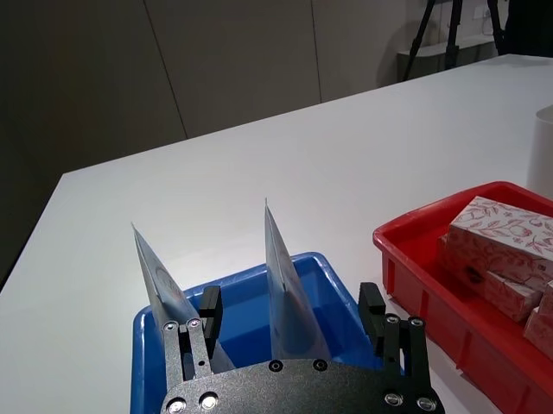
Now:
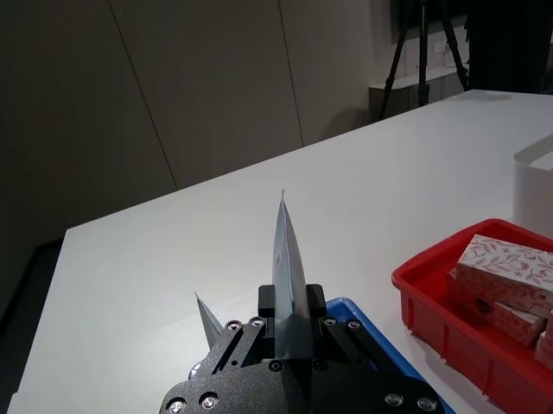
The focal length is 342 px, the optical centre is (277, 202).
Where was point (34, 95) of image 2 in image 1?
[50, 43]
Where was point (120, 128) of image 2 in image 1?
[136, 83]
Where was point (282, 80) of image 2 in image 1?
[304, 41]
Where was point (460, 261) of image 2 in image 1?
[453, 223]
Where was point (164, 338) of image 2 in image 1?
[134, 283]
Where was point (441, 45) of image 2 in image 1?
[482, 10]
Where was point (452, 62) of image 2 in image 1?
[491, 29]
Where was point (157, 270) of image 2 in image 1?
[141, 217]
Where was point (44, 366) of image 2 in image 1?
[15, 300]
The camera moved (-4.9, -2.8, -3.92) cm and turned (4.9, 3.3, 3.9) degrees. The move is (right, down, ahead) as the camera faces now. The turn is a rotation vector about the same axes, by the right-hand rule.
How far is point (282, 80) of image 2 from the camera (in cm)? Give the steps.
Same point in image 1: (304, 41)
Lens distortion: small
Corrected for the turn = (304, 41) rotated by (-4.9, -3.3, -3.9) degrees = (274, 75)
Shift in x = 274 − 282 = -8 px, too small to triangulate
Depth ≈ 233.9 cm
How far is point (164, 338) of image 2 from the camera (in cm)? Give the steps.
Same point in image 1: (134, 283)
Lens distortion: small
Corrected for the turn = (134, 283) rotated by (-4.9, -3.3, -3.9) degrees = (113, 328)
Shift in x = 113 − 164 = -51 px
Pixels from centre = 113 − 277 = -164 px
Depth = (focal length × move right − pixels from centre × move ahead) / shift = (342 × (-4.9) − (-164) × (-3.92)) / (-51) = (-1675.8 − 642.88) / (-51) = -2318.68 / (-51) = 45.5 cm
